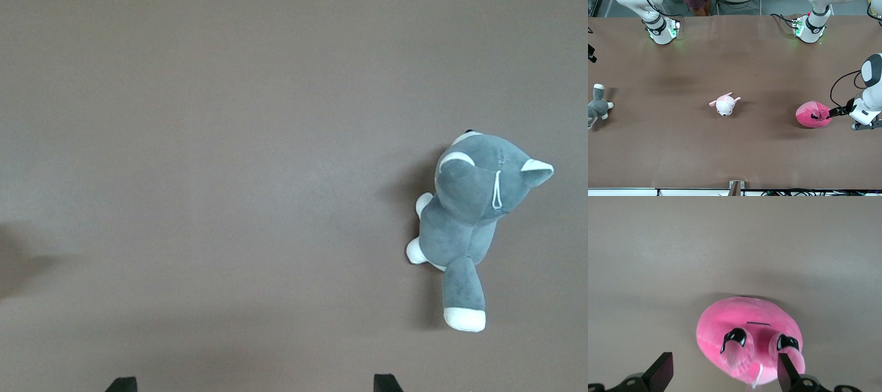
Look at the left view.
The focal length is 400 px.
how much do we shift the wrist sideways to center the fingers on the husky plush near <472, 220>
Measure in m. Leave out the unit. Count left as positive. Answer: -0.261
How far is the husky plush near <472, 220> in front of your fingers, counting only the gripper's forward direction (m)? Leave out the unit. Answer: 0.357
